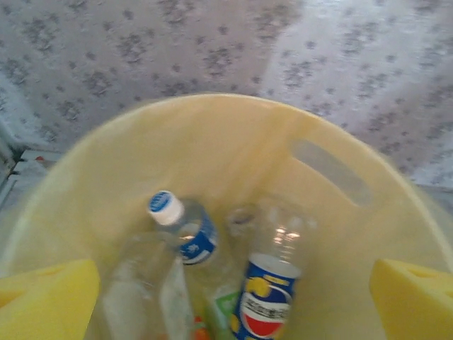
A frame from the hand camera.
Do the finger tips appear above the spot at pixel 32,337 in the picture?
Yes
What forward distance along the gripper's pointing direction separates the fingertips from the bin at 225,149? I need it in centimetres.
18.7
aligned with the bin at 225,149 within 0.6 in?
No
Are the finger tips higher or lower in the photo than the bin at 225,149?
Lower
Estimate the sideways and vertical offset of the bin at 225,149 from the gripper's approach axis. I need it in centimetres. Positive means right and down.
[-0.8, 2.7]
